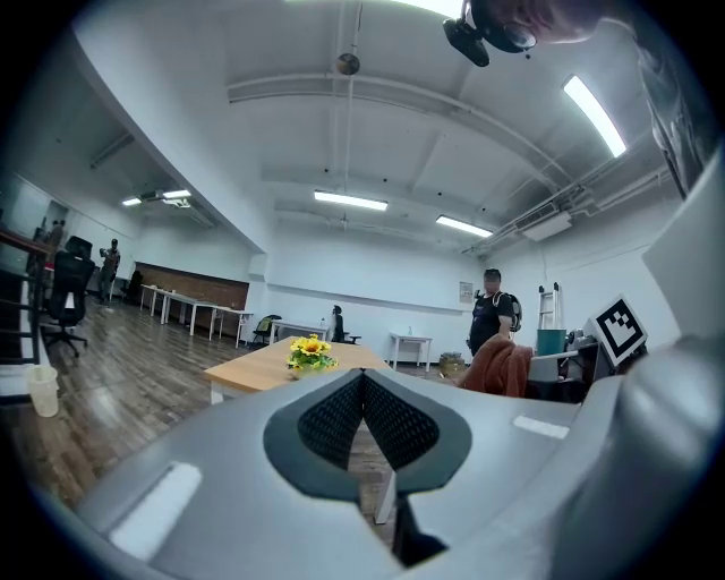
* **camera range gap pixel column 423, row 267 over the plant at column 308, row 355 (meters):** 3.52
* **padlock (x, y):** no padlock in view
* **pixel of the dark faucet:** not visible
